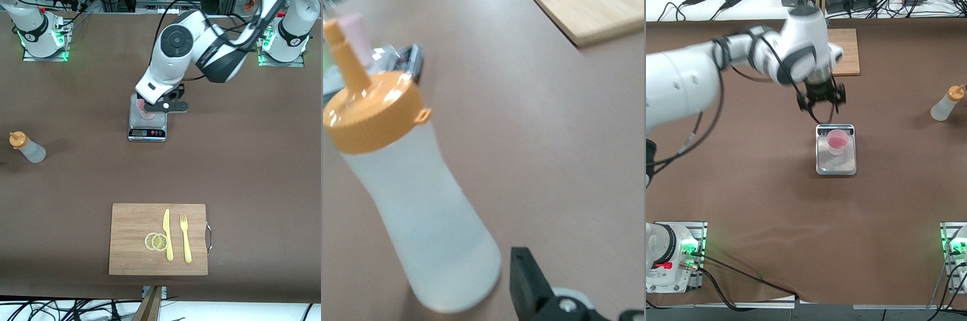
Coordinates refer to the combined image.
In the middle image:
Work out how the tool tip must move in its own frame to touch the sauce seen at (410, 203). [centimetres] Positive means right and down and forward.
[-0.2, -1.4, 3.1]
